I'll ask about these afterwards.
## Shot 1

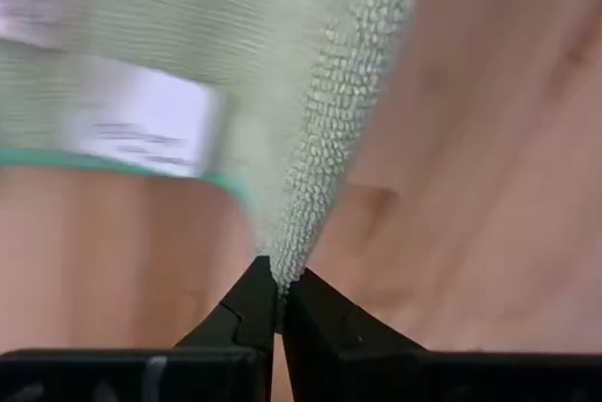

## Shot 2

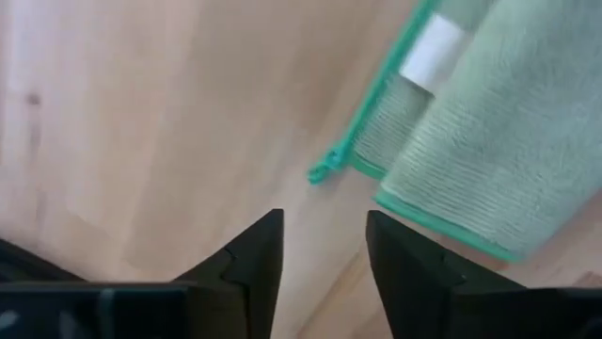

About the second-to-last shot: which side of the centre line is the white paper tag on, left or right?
Left.
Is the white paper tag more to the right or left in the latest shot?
Right.
